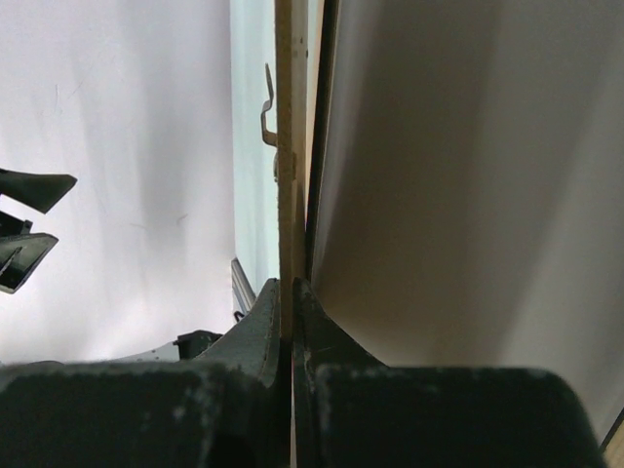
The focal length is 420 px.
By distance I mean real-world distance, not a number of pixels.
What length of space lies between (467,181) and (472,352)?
0.316 ft

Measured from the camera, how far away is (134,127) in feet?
2.76

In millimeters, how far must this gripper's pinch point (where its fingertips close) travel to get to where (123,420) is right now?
118

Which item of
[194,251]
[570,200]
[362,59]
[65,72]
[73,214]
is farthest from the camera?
[194,251]

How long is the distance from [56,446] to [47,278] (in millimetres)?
1039

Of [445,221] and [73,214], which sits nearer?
[445,221]

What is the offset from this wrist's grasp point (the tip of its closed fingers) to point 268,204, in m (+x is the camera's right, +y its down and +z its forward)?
(-0.060, -0.064, 0.502)

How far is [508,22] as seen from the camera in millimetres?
196

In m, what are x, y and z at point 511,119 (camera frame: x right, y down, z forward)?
(0.093, -0.053, 0.200)

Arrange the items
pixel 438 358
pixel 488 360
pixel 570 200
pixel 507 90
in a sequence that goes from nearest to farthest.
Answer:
pixel 570 200
pixel 507 90
pixel 488 360
pixel 438 358

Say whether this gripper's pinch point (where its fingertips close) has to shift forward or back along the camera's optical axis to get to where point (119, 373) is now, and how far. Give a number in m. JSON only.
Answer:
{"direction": "back", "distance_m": 0.116}

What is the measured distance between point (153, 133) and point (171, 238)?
244 millimetres

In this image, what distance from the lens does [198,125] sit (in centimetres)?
88.7

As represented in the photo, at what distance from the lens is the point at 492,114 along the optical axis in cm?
21.0

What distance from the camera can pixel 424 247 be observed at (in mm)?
273

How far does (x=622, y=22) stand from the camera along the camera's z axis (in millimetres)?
151

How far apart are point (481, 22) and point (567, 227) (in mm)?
109

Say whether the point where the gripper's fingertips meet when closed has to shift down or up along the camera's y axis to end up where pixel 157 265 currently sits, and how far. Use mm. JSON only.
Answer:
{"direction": "down", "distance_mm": 57}

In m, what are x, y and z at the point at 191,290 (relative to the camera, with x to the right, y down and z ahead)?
(-0.302, 0.140, 1.034)

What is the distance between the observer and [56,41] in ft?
2.43

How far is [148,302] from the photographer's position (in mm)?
1004

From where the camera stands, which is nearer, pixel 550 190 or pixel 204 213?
pixel 550 190

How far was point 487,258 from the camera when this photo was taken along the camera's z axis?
0.22 metres

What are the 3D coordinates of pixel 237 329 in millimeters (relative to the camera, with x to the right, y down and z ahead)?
(-17, 22, 94)

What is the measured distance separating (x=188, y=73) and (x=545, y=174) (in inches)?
31.64

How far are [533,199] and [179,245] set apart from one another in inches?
34.92

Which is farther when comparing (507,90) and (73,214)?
(73,214)
